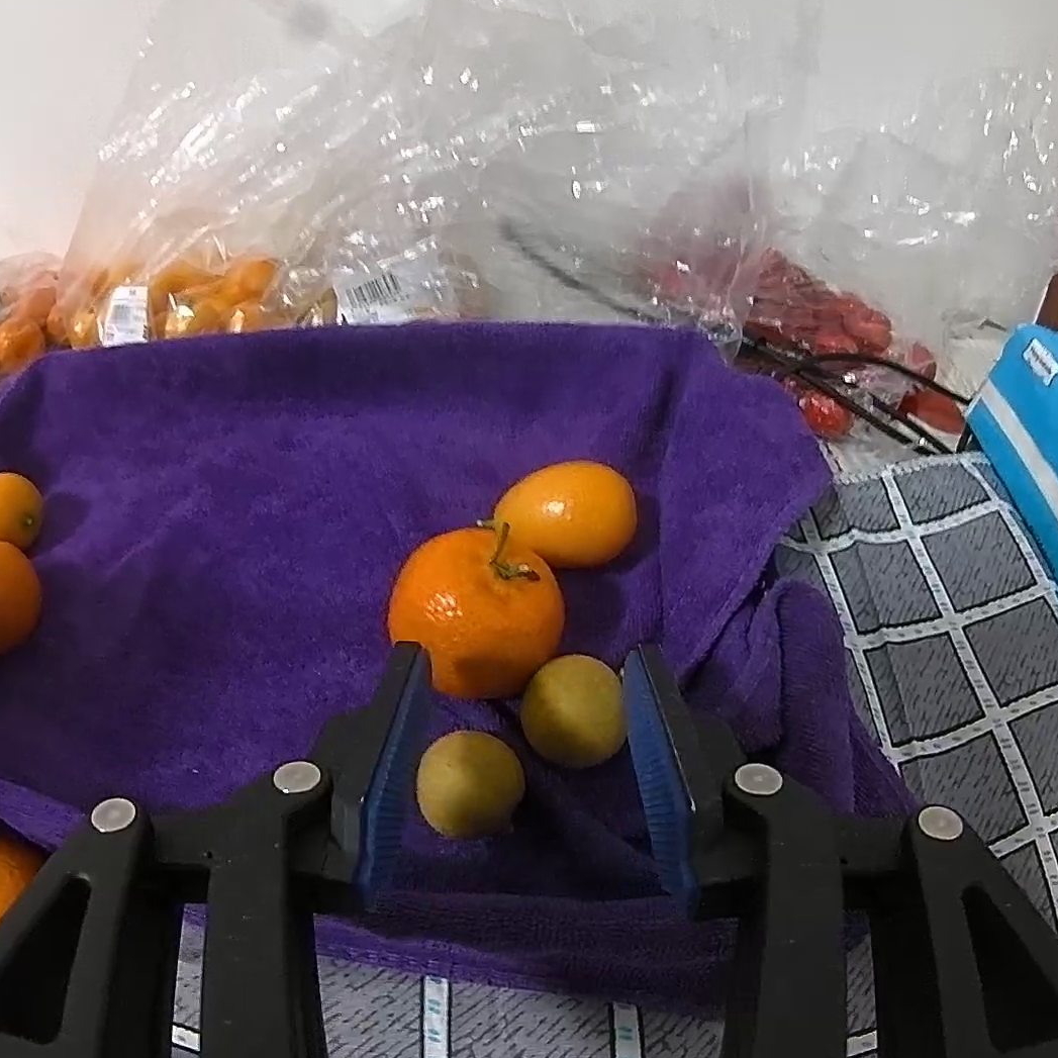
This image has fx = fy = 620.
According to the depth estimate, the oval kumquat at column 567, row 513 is 17.3 centimetres from the camera.
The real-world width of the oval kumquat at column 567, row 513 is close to 4.1 centimetres.
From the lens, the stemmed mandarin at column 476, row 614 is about 14.1 centimetres away.
